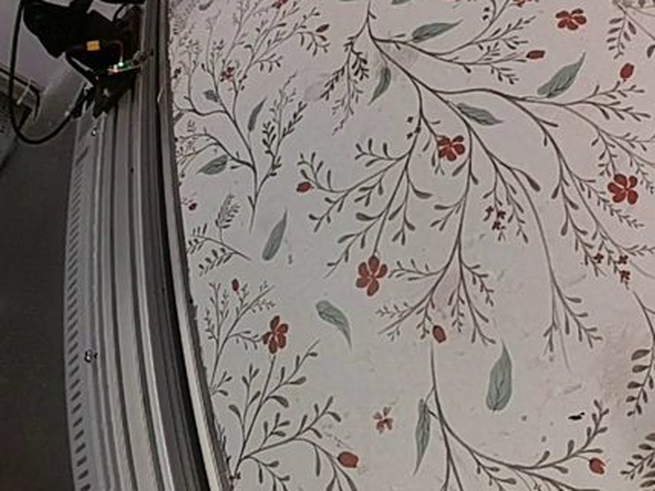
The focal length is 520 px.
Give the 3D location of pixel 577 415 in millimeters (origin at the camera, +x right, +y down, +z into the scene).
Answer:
(91, 62, 169)

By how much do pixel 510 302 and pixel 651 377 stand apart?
65 millimetres

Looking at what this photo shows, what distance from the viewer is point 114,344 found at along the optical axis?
36.9 centimetres

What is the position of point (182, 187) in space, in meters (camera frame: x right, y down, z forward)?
(-0.109, -0.044, 0.383)

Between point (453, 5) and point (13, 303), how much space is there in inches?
22.06

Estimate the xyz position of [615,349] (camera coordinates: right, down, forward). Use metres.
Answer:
(0.106, 0.038, 0.169)

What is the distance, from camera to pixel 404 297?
0.234 meters

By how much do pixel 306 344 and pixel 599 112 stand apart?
179mm

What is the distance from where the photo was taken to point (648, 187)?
182 millimetres

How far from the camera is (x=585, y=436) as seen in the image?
0.165 meters

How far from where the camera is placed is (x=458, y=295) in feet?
0.714

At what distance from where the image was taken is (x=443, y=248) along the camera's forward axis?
0.231 metres

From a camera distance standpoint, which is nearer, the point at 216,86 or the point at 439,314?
the point at 439,314

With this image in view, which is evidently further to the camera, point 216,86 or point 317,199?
point 216,86

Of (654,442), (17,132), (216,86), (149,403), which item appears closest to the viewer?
(654,442)

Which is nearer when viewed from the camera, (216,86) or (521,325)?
(521,325)

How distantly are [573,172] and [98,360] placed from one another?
348mm

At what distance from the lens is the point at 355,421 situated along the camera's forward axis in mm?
226

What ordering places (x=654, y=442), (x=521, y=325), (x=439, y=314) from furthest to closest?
(x=439, y=314) → (x=521, y=325) → (x=654, y=442)

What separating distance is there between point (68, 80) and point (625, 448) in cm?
83.4

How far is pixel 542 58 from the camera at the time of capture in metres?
0.234

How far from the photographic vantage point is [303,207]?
29.5cm

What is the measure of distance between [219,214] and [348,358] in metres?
0.148
